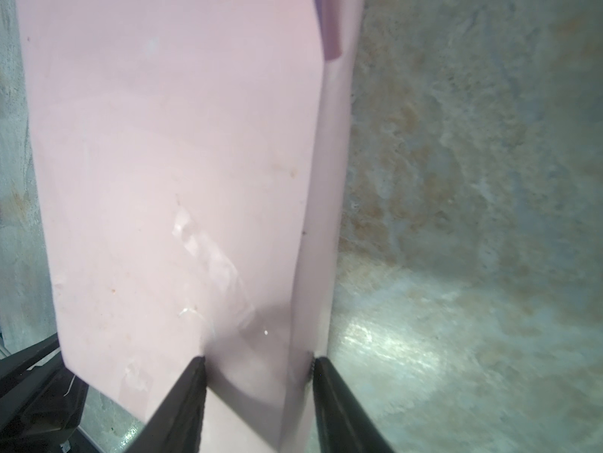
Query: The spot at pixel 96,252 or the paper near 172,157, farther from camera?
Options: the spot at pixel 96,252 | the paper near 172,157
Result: the spot at pixel 96,252
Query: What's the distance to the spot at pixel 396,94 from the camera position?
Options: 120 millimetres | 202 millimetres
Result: 120 millimetres
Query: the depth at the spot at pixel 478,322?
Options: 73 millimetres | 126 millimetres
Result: 126 millimetres
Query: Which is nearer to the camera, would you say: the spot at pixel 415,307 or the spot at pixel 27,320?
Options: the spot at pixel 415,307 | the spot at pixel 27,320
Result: the spot at pixel 415,307
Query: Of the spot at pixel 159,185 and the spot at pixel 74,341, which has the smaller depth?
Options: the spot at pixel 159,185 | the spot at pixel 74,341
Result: the spot at pixel 159,185
